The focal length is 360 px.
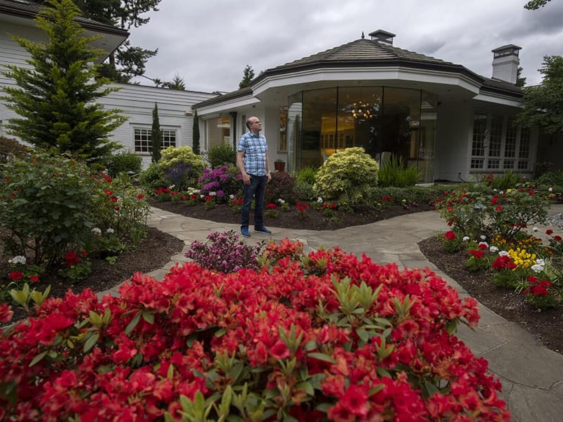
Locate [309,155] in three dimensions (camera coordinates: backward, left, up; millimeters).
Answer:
(-11085, -879, 1724)

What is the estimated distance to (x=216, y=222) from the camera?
648 centimetres

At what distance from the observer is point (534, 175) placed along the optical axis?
1549cm

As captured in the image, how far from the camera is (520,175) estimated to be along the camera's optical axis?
14.1 m

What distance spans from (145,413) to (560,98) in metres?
15.3

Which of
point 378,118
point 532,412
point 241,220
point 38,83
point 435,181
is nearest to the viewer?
point 532,412

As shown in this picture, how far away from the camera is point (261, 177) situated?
5.40 metres

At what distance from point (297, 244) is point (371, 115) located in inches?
351

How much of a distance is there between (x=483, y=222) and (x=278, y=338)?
174 inches

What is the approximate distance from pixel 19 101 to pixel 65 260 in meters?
7.18

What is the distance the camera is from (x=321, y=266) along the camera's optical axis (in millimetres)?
1831

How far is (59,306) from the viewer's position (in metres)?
1.28

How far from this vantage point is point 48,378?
1120 millimetres

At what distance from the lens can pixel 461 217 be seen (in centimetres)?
446

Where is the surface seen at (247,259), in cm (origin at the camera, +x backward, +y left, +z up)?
(-274, 26, -37)

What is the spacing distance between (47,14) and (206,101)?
9262mm

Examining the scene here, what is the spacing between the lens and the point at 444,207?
4.92 meters

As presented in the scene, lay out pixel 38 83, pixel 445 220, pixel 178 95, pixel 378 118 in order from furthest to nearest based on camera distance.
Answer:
pixel 178 95, pixel 378 118, pixel 38 83, pixel 445 220

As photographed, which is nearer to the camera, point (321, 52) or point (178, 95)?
point (321, 52)

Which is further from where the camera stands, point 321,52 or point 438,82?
point 321,52

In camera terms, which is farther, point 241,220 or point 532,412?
point 241,220

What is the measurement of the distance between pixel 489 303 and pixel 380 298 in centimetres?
220

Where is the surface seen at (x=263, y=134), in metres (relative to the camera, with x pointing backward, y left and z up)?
(-15.21, 0.76, 3.26)
